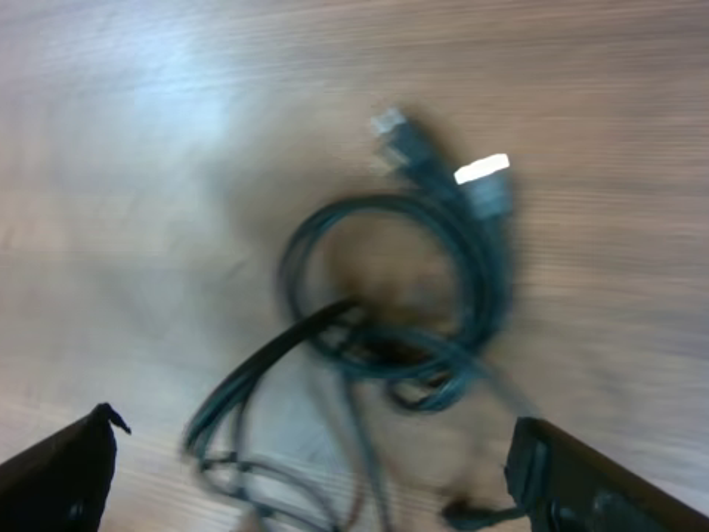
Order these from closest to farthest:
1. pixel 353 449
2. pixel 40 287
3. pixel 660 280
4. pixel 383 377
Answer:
pixel 660 280 → pixel 383 377 → pixel 353 449 → pixel 40 287

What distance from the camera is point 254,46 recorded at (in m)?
0.251

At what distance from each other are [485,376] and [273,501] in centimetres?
17.2

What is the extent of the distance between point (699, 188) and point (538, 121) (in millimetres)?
71

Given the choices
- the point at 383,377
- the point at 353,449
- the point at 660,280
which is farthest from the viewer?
the point at 353,449

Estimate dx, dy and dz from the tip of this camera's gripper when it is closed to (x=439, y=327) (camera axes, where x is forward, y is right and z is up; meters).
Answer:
(0.163, 0.052, 0.002)

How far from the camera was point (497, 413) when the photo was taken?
25.9 cm

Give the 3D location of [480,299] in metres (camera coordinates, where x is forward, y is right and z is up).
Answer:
(0.244, 0.062, -0.017)

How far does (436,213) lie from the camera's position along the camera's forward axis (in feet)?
0.799

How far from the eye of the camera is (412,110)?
0.773 ft

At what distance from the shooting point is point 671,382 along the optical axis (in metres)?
0.231

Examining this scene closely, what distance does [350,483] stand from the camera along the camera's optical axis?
298 mm

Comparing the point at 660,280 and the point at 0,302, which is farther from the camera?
the point at 0,302

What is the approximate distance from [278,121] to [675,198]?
0.190 m

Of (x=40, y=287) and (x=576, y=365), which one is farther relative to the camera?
(x=40, y=287)

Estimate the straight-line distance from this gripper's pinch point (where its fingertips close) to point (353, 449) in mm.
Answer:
212

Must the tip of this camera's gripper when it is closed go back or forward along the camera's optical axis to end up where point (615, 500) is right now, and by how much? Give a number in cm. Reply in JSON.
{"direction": "back", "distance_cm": 2.7}

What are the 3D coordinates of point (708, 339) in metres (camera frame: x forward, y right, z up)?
(0.223, 0.156, -0.032)

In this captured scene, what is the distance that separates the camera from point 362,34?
234 millimetres

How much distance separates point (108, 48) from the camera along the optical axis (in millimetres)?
277

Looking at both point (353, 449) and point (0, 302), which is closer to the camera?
point (353, 449)

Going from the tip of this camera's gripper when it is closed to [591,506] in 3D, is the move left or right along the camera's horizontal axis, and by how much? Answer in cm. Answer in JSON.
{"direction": "right", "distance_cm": 4.2}

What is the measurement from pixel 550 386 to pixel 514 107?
0.451ft

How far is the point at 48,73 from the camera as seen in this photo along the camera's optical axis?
0.967 ft

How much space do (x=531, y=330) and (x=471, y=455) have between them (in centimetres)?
8.1

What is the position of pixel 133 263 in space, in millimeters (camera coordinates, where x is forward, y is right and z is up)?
(309, -148, 1)

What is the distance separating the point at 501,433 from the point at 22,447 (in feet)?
1.299
